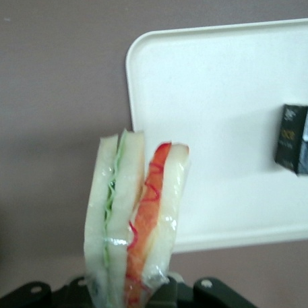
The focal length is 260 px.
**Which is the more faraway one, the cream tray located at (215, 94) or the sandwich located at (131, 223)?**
The cream tray

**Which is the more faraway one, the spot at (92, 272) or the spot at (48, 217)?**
The spot at (48, 217)

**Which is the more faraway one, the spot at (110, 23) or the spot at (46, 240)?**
The spot at (46, 240)

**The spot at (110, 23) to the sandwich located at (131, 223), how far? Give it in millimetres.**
248 millimeters

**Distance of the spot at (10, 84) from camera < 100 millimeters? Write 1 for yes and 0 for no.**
0

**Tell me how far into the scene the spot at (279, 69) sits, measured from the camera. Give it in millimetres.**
299 millimeters

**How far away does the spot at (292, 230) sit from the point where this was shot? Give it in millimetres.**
343 millimeters

